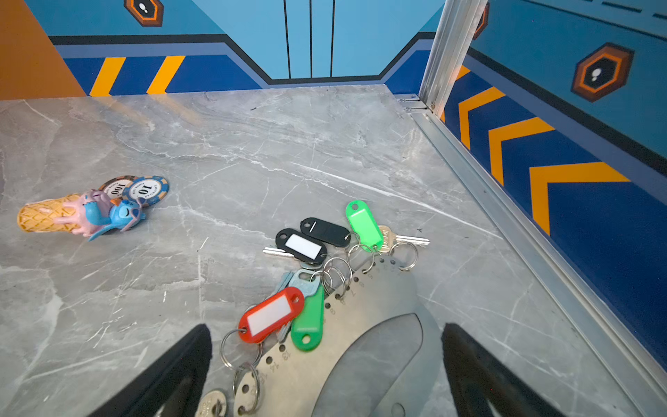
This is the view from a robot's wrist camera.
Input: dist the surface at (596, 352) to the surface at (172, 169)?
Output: about 40.6 cm
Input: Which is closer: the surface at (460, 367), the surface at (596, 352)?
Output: the surface at (460, 367)
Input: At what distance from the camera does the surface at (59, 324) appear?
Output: about 16.3 cm
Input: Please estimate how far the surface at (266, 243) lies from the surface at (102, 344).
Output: about 12.4 cm
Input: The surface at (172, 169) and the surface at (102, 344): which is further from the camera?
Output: the surface at (172, 169)
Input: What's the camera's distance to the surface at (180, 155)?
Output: about 28.7 cm
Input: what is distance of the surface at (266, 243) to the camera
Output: about 21.2 cm
